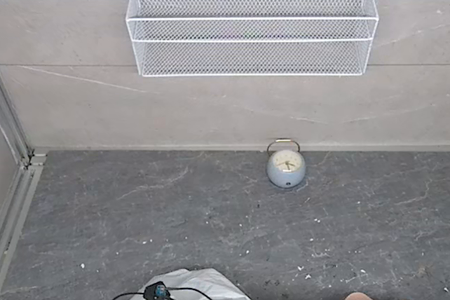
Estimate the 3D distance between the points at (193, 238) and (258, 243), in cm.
13.5
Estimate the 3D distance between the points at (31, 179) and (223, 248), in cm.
50.8
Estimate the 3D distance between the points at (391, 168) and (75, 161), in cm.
74.9
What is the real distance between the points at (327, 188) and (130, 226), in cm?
44.5
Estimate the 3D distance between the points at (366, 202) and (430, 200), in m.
0.144
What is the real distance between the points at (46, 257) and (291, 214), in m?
0.518
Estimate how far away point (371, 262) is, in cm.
103.5
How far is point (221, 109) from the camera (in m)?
1.168
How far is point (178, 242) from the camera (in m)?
1.066
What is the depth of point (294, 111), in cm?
117.3
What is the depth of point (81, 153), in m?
1.231
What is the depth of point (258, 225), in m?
1.093
